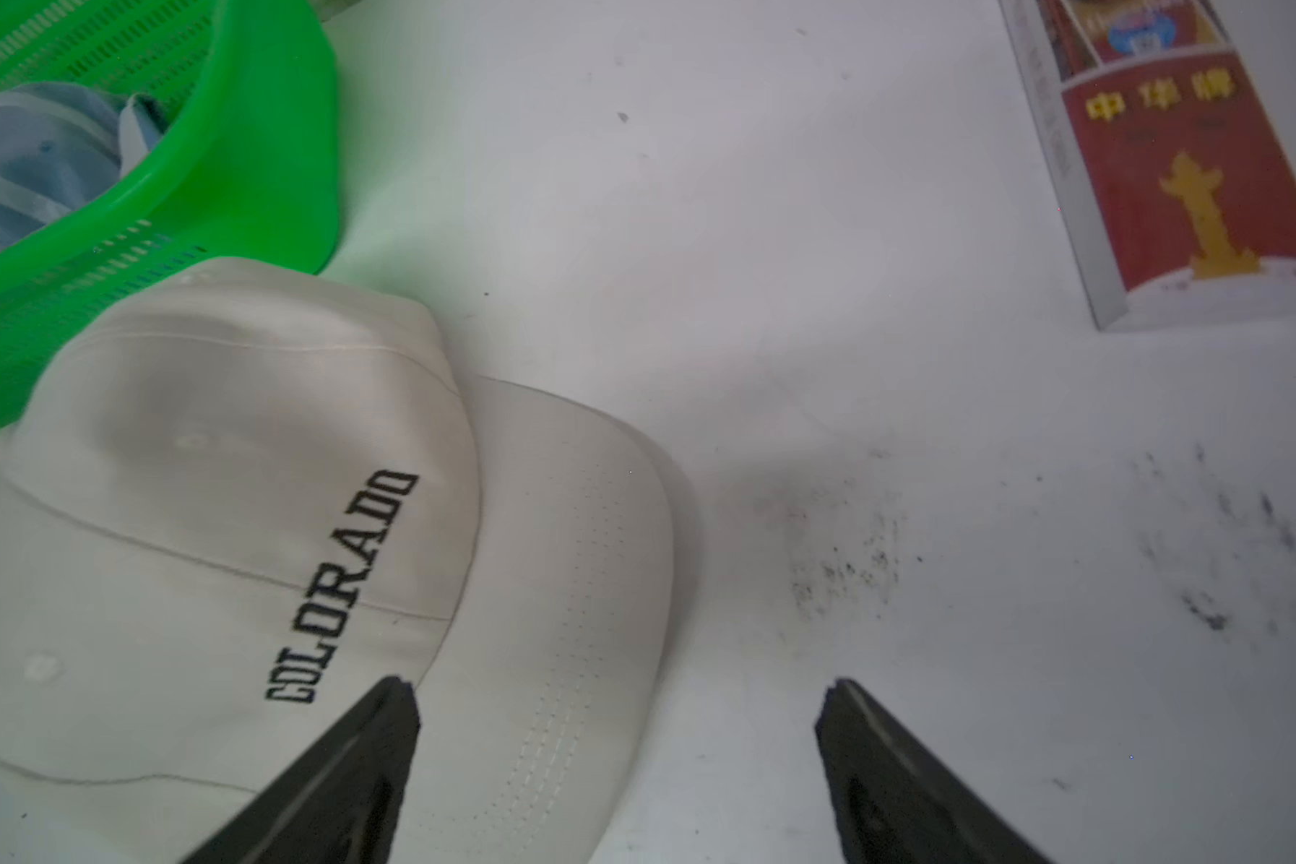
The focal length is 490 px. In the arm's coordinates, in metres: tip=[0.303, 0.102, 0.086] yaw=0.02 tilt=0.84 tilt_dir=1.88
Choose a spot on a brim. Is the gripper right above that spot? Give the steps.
Brim: pixel (532, 693)
Going straight down, the gripper lands at: (681, 661)
Gap right in the image ≈ -0.057 m
Gap up in the image ≈ -0.013 m
Image right, in the arm's axes = (cos(yaw), sin(yaw)) = (cos(0.02), sin(0.02)) = (1.000, 0.020)
Image up, in the arm's axes = (-sin(yaw), cos(yaw)) = (-0.020, 1.000)
Move = gap right · image right + gap up · image up = -0.057 · (1.000, 0.020) + (-0.013) · (-0.020, 1.000) = (-0.057, -0.014) m
Goal = tip + move = (0.303, 0.102) + (-0.057, -0.014) = (0.246, 0.088) m
Length of the move = √((-0.057)² + (-0.014)²) = 0.059 m
Lined up (within 0.02 m)? 0.059 ≥ 0.02, so no
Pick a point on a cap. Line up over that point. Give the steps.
Cap: pixel (267, 522)
Going straight down, the gripper lands at: (681, 661)
Gap right in the image ≈ -0.112 m
Gap up in the image ≈ 0.038 m
Image right, in the arm's axes = (cos(yaw), sin(yaw)) = (cos(0.02), sin(0.02)) = (1.000, 0.020)
Image up, in the arm's axes = (-sin(yaw), cos(yaw)) = (-0.020, 1.000)
Move = gap right · image right + gap up · image up = -0.112 · (1.000, 0.020) + 0.038 · (-0.020, 1.000) = (-0.113, 0.036) m
Goal = tip + move = (0.303, 0.102) + (-0.113, 0.036) = (0.190, 0.138) m
Length of the move = √((-0.113)² + 0.036²) = 0.119 m
Lined up before moving (within 0.02 m)? 0.119 ≥ 0.02, so no
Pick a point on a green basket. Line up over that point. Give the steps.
Green basket: pixel (234, 188)
Going straight down, the gripper lands at: (681, 661)
Gap right in the image ≈ -0.181 m
Gap up in the image ≈ 0.180 m
Image right, in the arm's axes = (cos(yaw), sin(yaw)) = (cos(0.02), sin(0.02)) = (1.000, 0.020)
Image up, in the arm's axes = (-sin(yaw), cos(yaw)) = (-0.020, 1.000)
Move = gap right · image right + gap up · image up = -0.181 · (1.000, 0.020) + 0.180 · (-0.020, 1.000) = (-0.185, 0.176) m
Goal = tip + move = (0.303, 0.102) + (-0.185, 0.176) = (0.118, 0.278) m
Length of the move = √((-0.185)² + 0.176²) = 0.255 m
Lined up before moving (within 0.02 m)? 0.255 ≥ 0.02, so no
